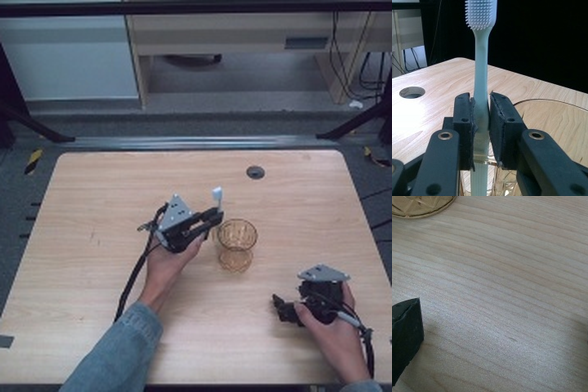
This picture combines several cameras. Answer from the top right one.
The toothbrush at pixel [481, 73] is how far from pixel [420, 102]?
It's about 22.9cm.

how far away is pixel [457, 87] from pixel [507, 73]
About 15.0cm apart.

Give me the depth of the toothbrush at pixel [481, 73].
The toothbrush at pixel [481, 73] sits about 10.5cm away.

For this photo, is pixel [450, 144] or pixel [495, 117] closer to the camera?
Should be pixel [450, 144].

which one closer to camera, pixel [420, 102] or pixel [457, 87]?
Should be pixel [420, 102].

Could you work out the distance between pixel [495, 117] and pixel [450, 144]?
Close to 3.4cm.

